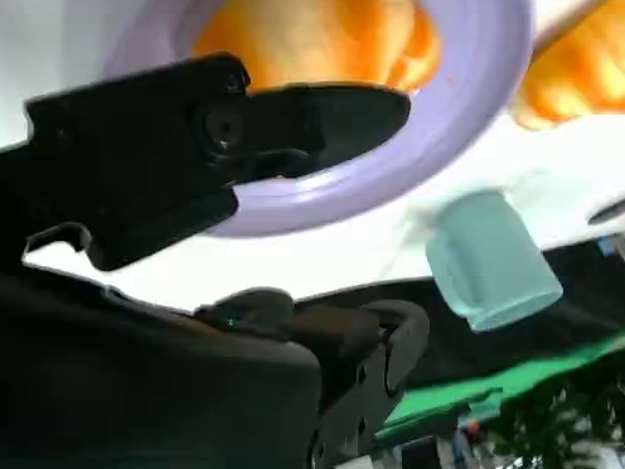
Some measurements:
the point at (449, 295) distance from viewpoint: 37.9 centimeters
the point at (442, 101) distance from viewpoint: 26.6 centimeters
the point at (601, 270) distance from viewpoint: 91.2 centimeters
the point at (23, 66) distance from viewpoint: 18.7 centimeters
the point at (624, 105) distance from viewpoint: 25.7 centimeters
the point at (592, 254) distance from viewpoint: 92.8 centimeters
